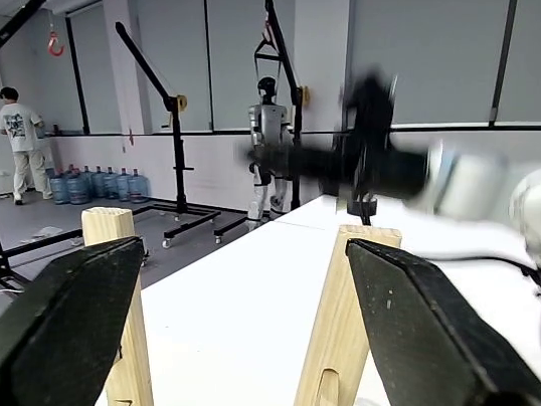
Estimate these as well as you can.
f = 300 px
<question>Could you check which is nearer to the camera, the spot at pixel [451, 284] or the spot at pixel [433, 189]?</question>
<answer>the spot at pixel [451, 284]</answer>
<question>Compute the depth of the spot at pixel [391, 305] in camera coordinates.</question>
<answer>7.2 cm</answer>
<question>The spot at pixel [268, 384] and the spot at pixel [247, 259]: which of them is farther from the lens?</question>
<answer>the spot at pixel [247, 259]</answer>
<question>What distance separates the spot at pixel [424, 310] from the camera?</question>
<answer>6.1 cm</answer>
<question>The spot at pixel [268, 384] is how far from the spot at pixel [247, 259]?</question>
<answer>33.7 cm</answer>
